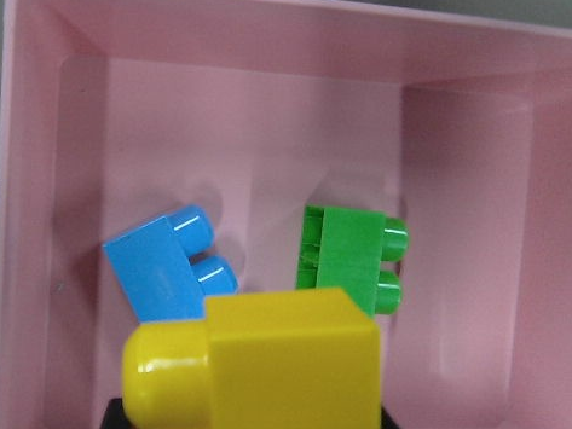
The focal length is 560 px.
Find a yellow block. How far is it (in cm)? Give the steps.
Pixel: (276, 375)
Edge pixels: (125, 398), (379, 398)
Span in the image = 379 - 125 = 254 px
Real span ~ 5.7 cm
Distance = focal length * real span / span in the image = 560 * 5.7 / 254 = 12.6 cm
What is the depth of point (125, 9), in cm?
24.9
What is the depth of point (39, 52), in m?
0.263
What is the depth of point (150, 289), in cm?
29.9
